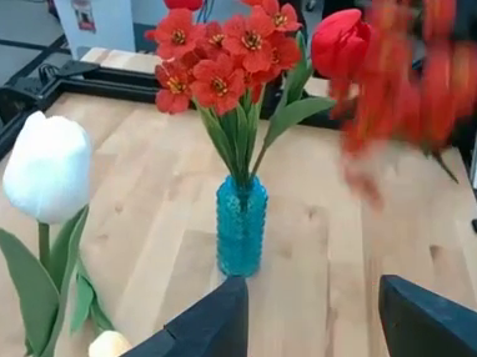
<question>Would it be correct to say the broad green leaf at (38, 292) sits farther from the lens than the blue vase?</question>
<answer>No</answer>
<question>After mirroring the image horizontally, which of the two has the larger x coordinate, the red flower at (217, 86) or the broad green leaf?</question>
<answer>The broad green leaf</answer>
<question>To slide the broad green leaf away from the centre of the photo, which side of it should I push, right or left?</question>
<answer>Right</answer>
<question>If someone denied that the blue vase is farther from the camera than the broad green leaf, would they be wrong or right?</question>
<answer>Wrong</answer>
